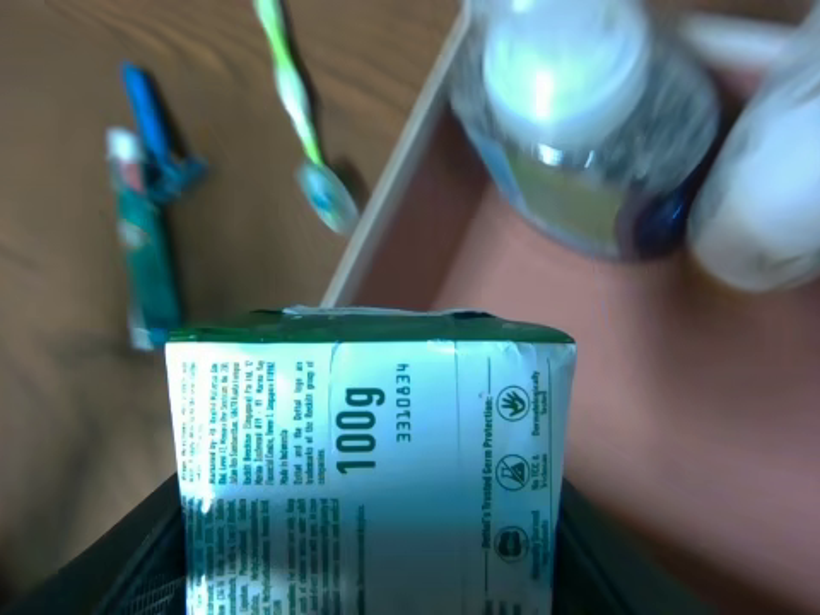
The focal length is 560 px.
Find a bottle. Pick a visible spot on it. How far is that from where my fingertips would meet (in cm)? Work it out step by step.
Where the fingertips would meet: pixel (366, 508), depth ~ 9.5 cm
Bottle: pixel (583, 99), depth ~ 14.0 cm
Ahead = object depth - fingertip depth = 14.0 - 9.5 = 4.5 cm
Right of the fingertips ~ 5.5 cm
Down from the fingertips ~ -8.7 cm
Straight-line distance = sqrt(ahead**2 + right**2 + down**2) = sqrt(4.5**2 + 5.5**2 + (-8.7)**2) = 11.2 cm
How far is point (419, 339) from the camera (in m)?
0.069
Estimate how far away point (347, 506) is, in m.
0.070
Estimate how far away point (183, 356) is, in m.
0.070
